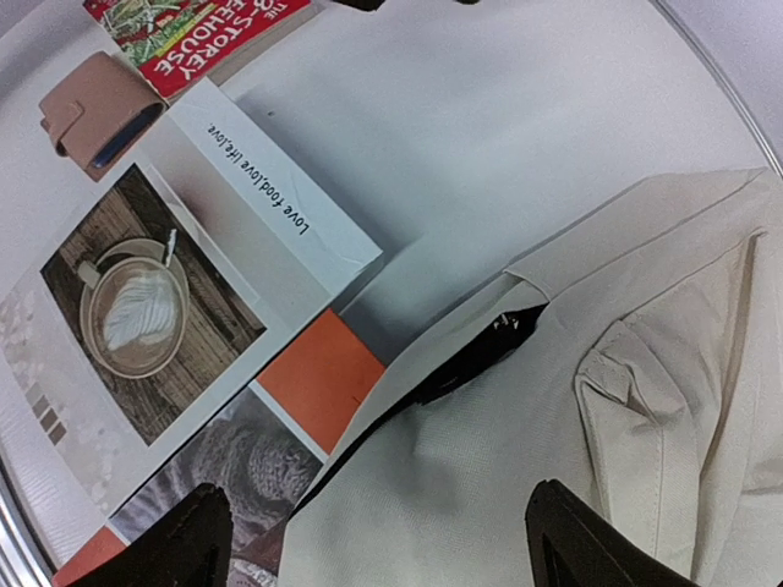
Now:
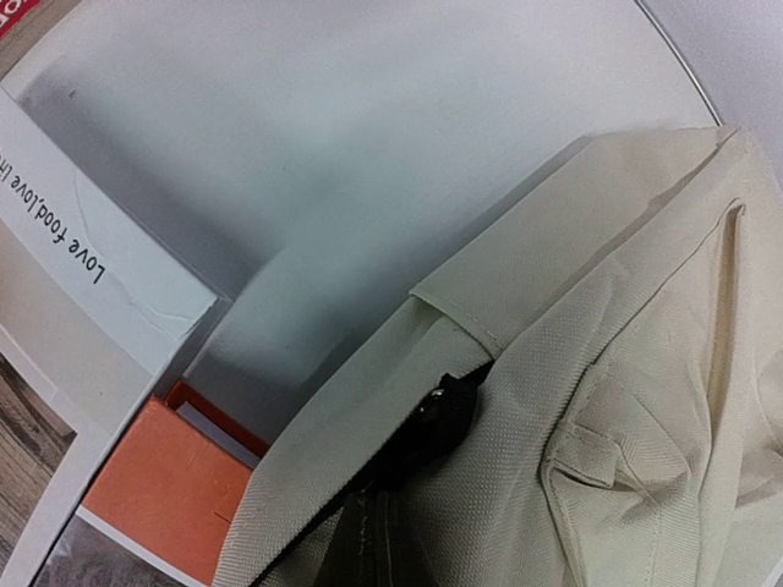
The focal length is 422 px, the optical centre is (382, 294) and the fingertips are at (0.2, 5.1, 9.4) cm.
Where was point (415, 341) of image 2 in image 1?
[502, 293]
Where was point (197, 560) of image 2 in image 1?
[328, 431]
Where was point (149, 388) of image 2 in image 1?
[328, 303]
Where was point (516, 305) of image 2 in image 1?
[570, 276]
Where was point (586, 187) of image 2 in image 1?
[632, 211]
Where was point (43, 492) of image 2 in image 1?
[225, 368]
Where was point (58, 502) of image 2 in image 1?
[235, 376]
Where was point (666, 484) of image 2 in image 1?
[668, 414]
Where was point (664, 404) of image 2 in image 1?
[673, 360]
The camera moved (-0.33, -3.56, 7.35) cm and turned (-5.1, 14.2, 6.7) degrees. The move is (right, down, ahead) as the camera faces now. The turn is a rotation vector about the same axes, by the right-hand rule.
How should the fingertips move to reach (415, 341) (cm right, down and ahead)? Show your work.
In image 1: (502, 293)
Lens distortion: small
Without the rotation = (502, 293) rotated by (5.1, -14.2, -6.7) degrees = (392, 248)
Disparity in y = 248 − 341 = -93 px
Pixels from centre = 248 − 294 = -46 px
Depth = (focal length × move down − pixels from centre × move ahead) / disparity = (422 × (-3.56) − (-46) × 7.35) / (-93) = (-1502.32 − (-338.1)) / (-93) = -1164.22 / (-93) = 12.5 cm
Right of the camera = (x − centre x) × depth / focal length = (415 − 382) × 12.5 / 422 = 1.0 cm
Down from the camera = (y − centre y) × depth / focal length = (341 − 294) × 12.5 / 422 = 1.4 cm
From the fingertips = (right, down, depth) − fingertips = (1.0, 1.4, 12.5) − (0.2, 5.1, 9.4) = (0.8, -3.7, 3.1) cm
Is that point where the fingertips would close? no
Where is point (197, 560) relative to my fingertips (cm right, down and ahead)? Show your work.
In image 1: (328, 431)
Lens distortion: too large to triangulate
Depth by eye ≈ 11.3 cm
Right of the camera ≈ -6.2 cm
Down from the camera ≈ 8.9 cm
From the fingertips = (right, down, depth) − fingertips = (-6.2, 8.9, 11.3) − (0.2, 5.1, 9.4) = (-6.4, 3.8, 1.9) cm
Is that point where the fingertips would close? no
